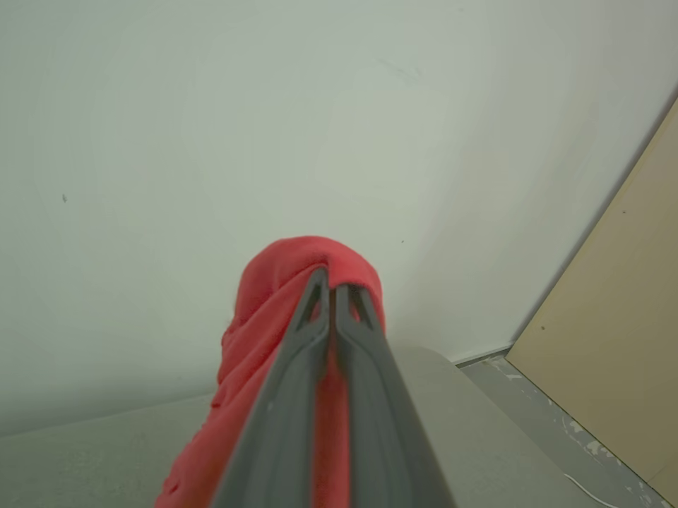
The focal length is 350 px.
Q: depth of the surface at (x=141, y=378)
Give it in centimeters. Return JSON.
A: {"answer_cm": 57.0}
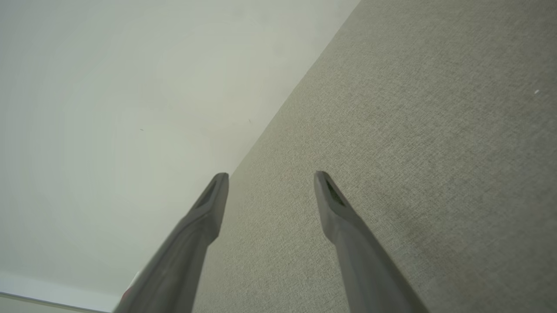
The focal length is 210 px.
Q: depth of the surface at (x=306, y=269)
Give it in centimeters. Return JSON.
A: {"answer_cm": 19.8}
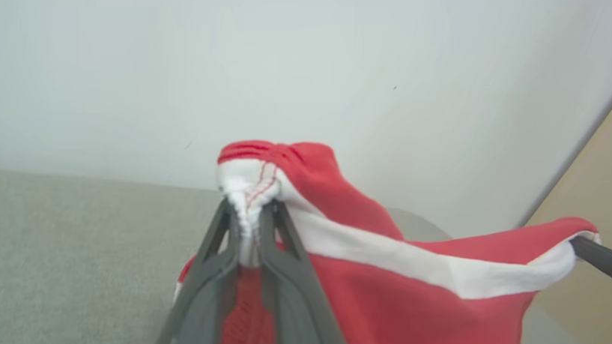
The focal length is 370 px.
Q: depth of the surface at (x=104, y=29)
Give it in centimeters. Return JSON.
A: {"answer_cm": 47.9}
